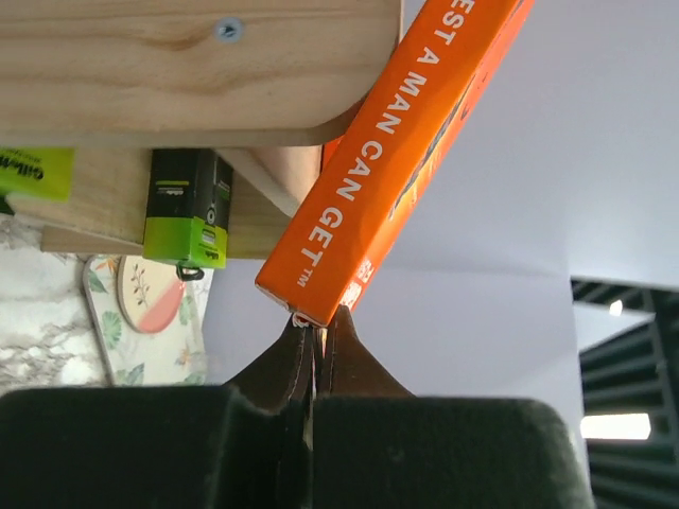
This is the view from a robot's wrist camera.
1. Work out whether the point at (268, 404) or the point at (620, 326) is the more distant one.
point at (620, 326)
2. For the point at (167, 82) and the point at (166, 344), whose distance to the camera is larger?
point at (166, 344)
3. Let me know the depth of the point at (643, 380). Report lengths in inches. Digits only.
99.6
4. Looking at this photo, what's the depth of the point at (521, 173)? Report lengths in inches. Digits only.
27.4
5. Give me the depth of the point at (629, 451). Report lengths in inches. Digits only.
104.8
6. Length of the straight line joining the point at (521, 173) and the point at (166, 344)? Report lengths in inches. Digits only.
30.4
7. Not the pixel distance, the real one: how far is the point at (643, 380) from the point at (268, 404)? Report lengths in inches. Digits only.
125.0
